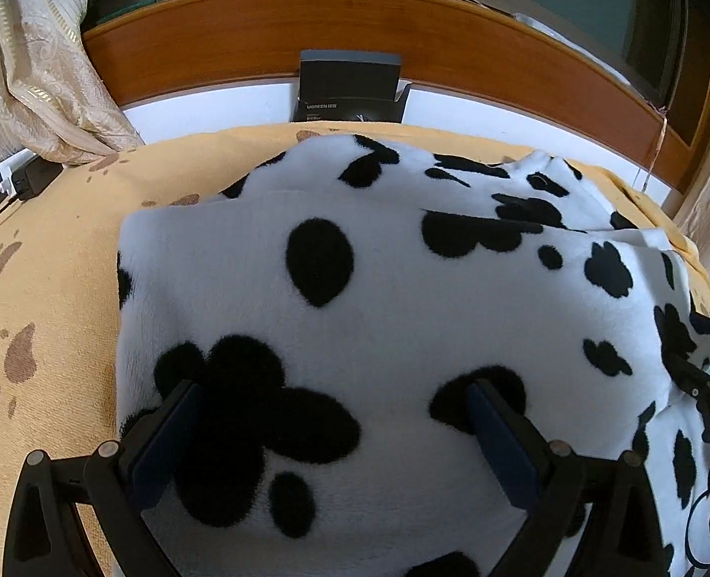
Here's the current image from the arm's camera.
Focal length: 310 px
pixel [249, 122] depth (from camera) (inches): 11.8
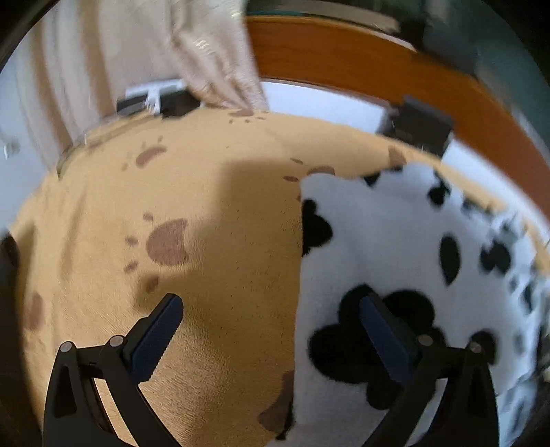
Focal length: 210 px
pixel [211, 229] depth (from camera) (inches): 6.0
